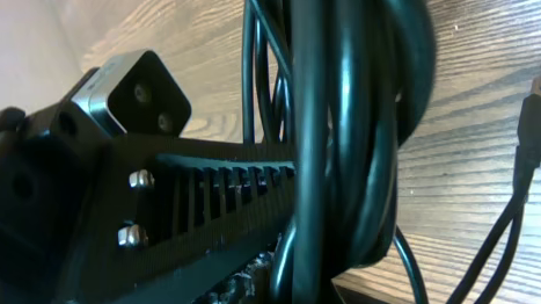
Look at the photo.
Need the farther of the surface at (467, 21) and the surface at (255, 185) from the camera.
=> The surface at (467, 21).
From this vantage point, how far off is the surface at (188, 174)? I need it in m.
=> 0.123 m.
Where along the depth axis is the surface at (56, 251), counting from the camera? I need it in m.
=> 0.104 m.
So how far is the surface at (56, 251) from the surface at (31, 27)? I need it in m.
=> 0.835 m.
